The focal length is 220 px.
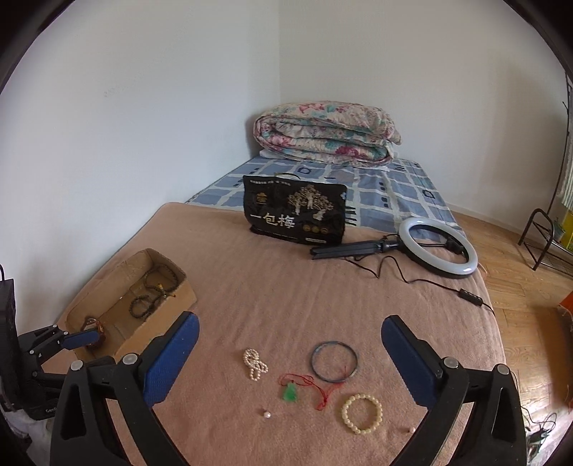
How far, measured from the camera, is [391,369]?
273mm

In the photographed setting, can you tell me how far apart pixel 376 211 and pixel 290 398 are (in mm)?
597

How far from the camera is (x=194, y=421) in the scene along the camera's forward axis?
212 mm

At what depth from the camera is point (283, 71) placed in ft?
3.85

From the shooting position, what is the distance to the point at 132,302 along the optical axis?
35.7 cm

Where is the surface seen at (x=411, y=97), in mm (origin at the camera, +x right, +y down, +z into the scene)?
(816, -1001, 1026)

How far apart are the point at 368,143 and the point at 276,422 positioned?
109.9 cm

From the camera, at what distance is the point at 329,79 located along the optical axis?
1134mm

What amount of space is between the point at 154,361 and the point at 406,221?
0.63 metres

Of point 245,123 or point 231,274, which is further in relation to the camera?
point 245,123

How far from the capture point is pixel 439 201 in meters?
0.78

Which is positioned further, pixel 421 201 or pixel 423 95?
pixel 423 95

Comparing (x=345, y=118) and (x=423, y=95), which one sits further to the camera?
(x=423, y=95)

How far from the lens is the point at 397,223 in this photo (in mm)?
612

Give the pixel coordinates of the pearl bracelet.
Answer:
(255, 364)

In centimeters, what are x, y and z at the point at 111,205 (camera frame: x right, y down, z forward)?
(-48.9, -12.1, 45.9)

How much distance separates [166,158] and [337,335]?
2.357 ft

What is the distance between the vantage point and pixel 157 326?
0.30m
